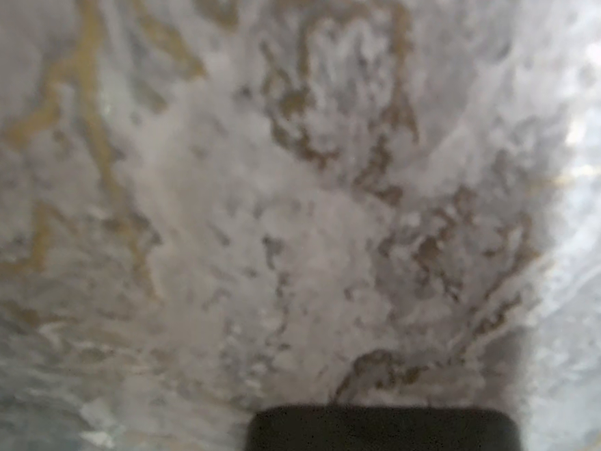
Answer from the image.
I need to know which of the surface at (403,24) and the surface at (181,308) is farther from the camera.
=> The surface at (181,308) lies farther out.
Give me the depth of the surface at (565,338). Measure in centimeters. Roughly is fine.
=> It's 6 centimetres away.
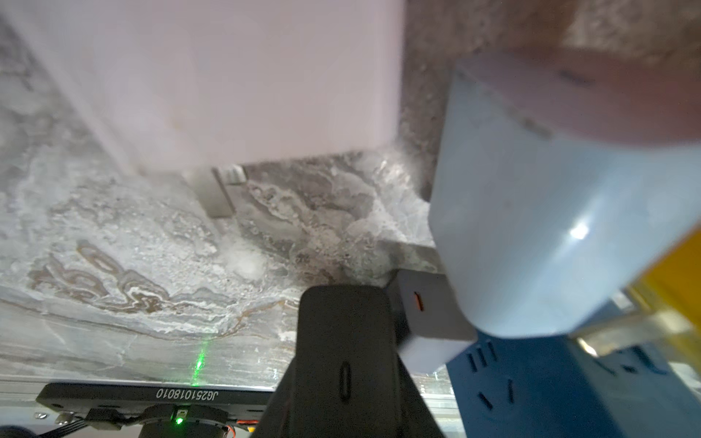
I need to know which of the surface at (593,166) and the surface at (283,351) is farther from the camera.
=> The surface at (283,351) lies farther out.
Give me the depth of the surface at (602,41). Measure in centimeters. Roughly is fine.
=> It's 5 centimetres away.
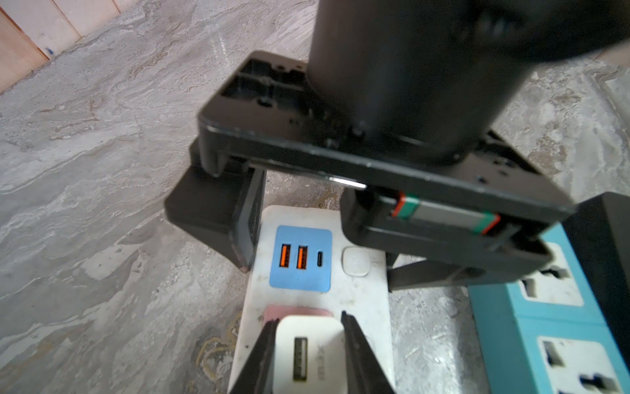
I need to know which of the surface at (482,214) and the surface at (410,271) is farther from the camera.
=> The surface at (410,271) lies farther out.
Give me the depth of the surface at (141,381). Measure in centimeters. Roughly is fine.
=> It's 12 centimetres away.
